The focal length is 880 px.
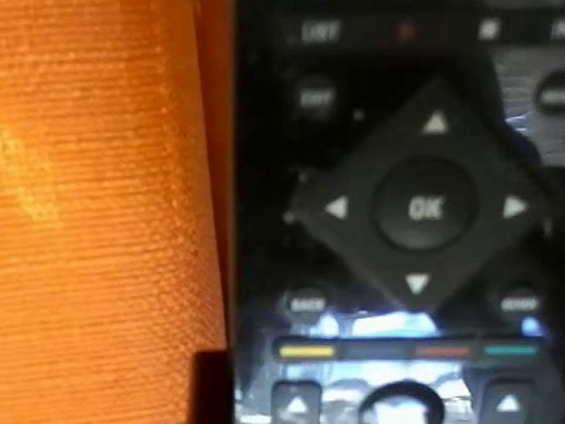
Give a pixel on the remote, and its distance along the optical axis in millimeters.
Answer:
(424, 145), 125 millimeters

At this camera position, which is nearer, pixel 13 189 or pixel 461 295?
pixel 461 295

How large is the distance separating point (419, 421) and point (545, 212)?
3.9cm

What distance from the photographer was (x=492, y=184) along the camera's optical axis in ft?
0.421

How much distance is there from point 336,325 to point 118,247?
0.124m

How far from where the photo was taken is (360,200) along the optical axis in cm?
12.7

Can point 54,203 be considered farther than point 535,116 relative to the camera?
Yes

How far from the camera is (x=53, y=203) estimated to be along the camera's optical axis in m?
0.238

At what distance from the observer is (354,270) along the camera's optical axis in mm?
131

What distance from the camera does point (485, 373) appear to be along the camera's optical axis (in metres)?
0.141

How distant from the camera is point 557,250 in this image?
133 millimetres

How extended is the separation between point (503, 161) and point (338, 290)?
30 millimetres

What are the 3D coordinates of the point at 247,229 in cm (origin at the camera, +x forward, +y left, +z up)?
(12.8, 0.5, -0.3)

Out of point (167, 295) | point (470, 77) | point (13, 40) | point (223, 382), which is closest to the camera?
point (470, 77)

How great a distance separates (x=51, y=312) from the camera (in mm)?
248

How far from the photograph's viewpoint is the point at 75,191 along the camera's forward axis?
0.782 ft

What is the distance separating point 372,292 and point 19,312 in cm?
14.6

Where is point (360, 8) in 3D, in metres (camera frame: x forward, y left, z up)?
(0.117, -0.010, 0.026)
